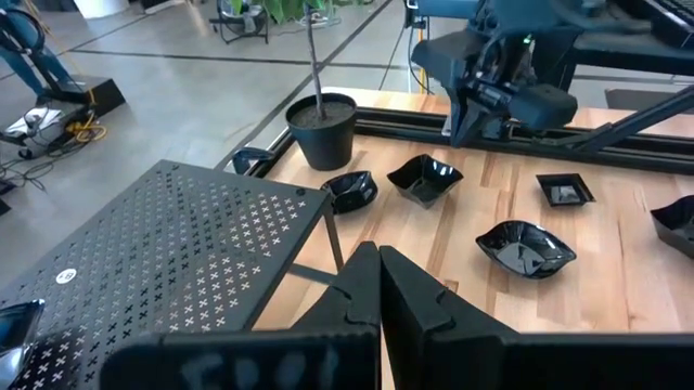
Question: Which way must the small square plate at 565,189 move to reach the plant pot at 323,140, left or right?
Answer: left

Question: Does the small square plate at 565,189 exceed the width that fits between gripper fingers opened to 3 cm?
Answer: yes

